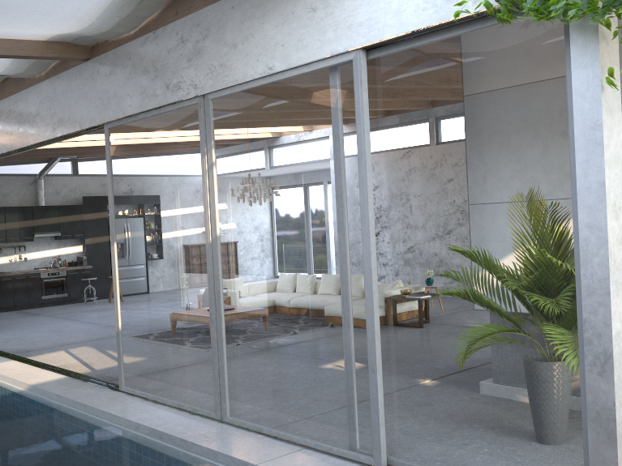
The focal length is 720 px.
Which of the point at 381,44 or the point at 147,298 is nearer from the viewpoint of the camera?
the point at 381,44

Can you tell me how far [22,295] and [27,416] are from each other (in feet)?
32.4

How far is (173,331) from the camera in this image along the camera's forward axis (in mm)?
6558

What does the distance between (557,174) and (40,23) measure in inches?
185

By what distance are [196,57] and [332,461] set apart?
3.41 m

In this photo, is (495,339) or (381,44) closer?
(495,339)

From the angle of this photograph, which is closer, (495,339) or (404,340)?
(495,339)

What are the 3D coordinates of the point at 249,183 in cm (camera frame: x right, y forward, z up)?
(-48, 559, 38)

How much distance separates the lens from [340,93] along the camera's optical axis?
4.79m

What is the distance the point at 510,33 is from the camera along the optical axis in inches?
153

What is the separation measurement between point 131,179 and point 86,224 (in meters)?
10.9

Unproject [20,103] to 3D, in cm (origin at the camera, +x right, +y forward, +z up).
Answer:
(-360, 902, 161)

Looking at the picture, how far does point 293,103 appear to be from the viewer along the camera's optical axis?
5.15 metres

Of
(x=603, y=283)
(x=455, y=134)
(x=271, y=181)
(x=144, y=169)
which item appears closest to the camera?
(x=603, y=283)

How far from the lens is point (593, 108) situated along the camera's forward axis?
346cm

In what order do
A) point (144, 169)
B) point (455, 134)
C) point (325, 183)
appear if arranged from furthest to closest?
1. point (144, 169)
2. point (325, 183)
3. point (455, 134)

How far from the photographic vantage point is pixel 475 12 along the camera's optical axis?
392 centimetres

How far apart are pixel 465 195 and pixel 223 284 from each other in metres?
2.48

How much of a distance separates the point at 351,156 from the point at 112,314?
10.5 metres

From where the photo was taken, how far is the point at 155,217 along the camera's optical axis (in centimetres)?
671

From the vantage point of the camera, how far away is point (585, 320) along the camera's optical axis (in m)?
3.55

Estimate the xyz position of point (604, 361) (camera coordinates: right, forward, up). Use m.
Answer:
(1.44, 3.48, -0.63)

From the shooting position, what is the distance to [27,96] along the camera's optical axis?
885 centimetres
